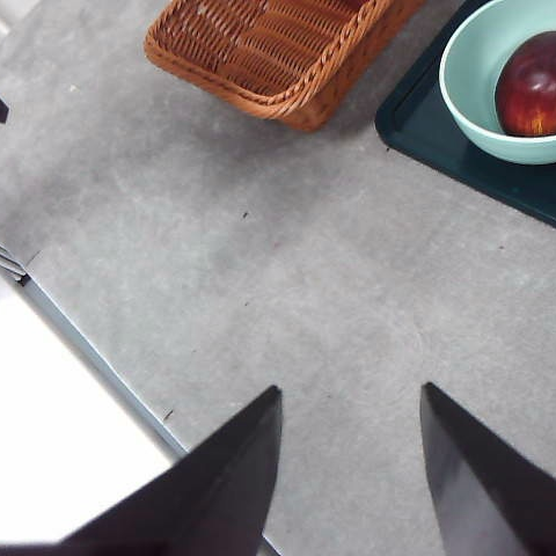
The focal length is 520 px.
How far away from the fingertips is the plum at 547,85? Approximately 25.0 centimetres.
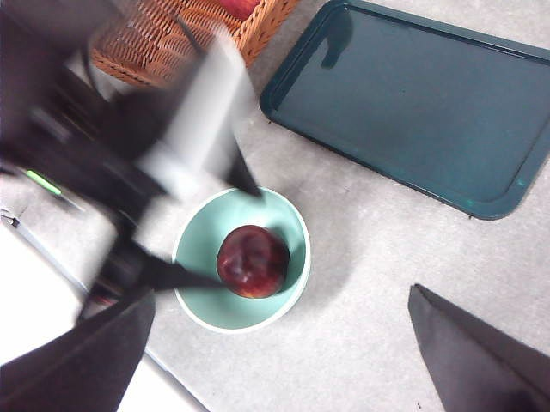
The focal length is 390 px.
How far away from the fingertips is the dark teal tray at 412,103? Approximately 29.9 centimetres.
